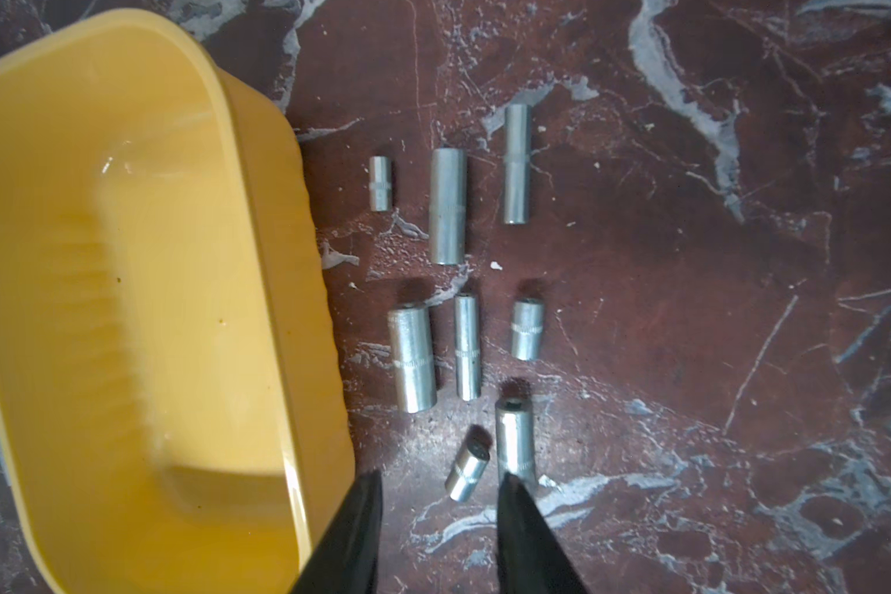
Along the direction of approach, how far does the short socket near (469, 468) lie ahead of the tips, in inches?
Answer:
2.6 in more.
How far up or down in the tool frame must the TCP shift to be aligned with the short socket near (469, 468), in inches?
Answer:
It's 3.0 in down in the gripper's frame.
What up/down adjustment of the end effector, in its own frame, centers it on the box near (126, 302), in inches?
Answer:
It's 1.4 in down in the gripper's frame.
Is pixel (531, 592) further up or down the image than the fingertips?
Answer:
Pixel (531, 592) is further down in the image.
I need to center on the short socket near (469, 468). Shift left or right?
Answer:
Right, that's it.
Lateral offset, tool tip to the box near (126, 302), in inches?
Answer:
Just about 7.5 in to the left.
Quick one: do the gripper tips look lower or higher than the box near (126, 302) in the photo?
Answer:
In the photo, the gripper tips appear lower than the box near (126, 302).
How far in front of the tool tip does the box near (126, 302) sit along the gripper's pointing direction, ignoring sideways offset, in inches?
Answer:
Looks like 5.6 in.
